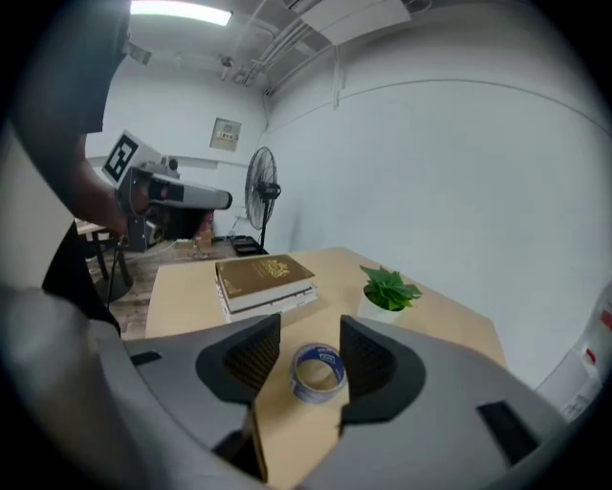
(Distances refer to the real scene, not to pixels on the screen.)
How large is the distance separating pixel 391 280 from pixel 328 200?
1083mm

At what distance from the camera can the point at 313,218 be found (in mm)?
1449

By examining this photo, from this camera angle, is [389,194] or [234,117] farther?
[234,117]

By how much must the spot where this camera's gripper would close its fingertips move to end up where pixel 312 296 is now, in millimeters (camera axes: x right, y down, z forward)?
(16, 93, 290)

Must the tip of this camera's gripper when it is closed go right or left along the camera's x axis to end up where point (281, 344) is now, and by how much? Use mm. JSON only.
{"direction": "left", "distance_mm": 47}

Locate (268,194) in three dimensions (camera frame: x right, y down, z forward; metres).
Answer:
(-0.386, -0.475, 1.308)

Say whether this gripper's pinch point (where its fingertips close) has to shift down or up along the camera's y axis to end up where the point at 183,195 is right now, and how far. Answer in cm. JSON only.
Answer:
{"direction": "up", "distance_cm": 10.9}

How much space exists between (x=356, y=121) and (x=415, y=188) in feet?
2.600

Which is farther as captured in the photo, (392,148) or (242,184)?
(242,184)

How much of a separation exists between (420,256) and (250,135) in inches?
120.87

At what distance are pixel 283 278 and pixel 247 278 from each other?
0.083m

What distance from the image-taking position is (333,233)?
1.267m

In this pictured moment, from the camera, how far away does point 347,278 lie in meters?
0.574

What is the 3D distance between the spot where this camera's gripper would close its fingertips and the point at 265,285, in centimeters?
20.9

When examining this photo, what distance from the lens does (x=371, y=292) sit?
1.038 ft

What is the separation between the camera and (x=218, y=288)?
34.0 centimetres

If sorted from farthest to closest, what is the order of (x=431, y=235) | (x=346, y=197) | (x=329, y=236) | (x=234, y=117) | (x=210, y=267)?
(x=234, y=117) → (x=329, y=236) → (x=346, y=197) → (x=431, y=235) → (x=210, y=267)

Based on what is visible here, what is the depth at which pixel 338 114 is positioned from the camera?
1.101 m

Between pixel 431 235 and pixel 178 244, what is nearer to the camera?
pixel 431 235

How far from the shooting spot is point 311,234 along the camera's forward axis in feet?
4.890

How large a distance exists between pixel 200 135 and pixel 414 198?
298.7 centimetres

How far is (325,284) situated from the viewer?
502 mm

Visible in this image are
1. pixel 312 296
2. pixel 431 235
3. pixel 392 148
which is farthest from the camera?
pixel 392 148

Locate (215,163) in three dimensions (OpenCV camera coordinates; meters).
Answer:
(-1.621, -1.418, 2.068)

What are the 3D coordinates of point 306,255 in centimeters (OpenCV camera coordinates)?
(-1.2, 5.3, 73.5)

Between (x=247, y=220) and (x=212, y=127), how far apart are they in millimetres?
1811

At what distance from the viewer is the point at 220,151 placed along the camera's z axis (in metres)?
2.007
